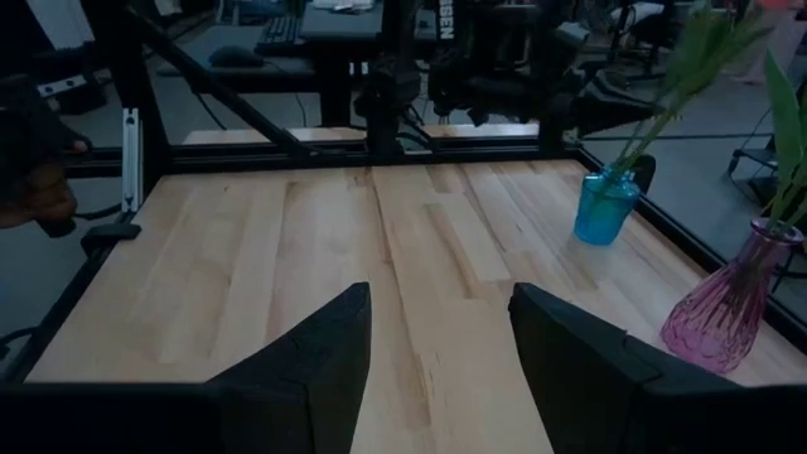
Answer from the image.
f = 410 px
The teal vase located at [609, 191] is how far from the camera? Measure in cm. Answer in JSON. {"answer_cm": 50.2}
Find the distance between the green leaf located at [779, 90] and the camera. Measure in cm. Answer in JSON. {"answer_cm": 30.7}
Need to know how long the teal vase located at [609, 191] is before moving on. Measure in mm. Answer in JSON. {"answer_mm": 96}
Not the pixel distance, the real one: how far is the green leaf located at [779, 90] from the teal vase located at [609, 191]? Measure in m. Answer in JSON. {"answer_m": 0.206}
